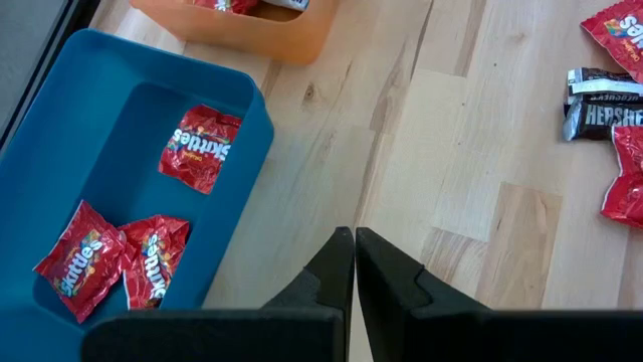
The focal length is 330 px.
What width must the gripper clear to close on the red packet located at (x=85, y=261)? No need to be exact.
about 8 centimetres
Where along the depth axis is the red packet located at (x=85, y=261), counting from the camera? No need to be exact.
about 28 centimetres
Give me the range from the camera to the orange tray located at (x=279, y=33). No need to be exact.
about 25 centimetres
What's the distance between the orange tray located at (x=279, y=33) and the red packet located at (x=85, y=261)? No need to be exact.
about 26 centimetres
